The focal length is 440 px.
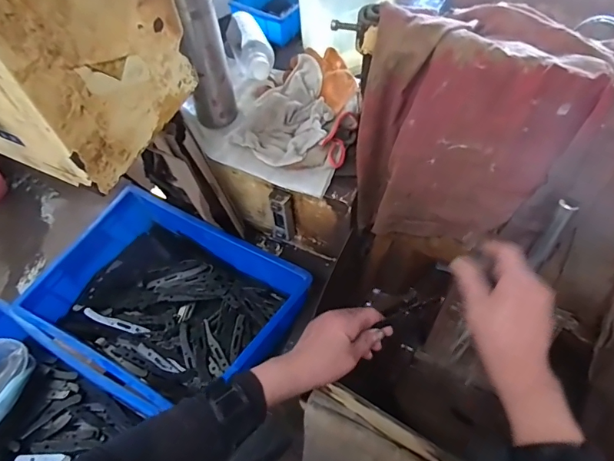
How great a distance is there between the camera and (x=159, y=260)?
2.781 feet

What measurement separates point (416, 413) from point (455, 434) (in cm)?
6.2

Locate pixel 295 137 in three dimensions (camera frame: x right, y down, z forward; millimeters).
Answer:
(-17, -131, 642)

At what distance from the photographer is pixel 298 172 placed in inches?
25.74

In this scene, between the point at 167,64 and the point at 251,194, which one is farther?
the point at 251,194

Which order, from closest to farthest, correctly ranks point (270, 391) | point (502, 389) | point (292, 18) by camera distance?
point (502, 389)
point (270, 391)
point (292, 18)

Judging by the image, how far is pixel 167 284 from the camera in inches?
32.31

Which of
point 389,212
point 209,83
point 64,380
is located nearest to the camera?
point 389,212

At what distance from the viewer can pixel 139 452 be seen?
0.371m

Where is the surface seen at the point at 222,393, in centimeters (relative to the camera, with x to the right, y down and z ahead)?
(-8.5, 16.3, 42.4)

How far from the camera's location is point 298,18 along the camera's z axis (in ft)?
2.755

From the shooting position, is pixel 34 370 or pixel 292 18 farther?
pixel 292 18

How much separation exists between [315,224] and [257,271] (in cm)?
12.8

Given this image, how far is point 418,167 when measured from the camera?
529mm

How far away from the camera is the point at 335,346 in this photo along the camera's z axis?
1.496 ft

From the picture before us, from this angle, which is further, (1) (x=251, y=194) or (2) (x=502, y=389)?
(1) (x=251, y=194)

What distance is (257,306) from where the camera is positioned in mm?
778

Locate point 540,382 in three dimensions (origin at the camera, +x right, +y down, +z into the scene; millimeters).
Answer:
(197, 129, 359)

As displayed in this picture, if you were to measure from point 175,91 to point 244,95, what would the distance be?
23.2 cm

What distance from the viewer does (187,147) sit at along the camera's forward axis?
2.070 feet

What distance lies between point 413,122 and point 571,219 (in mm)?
202

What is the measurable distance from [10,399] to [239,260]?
0.428 metres

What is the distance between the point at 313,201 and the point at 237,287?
231 millimetres
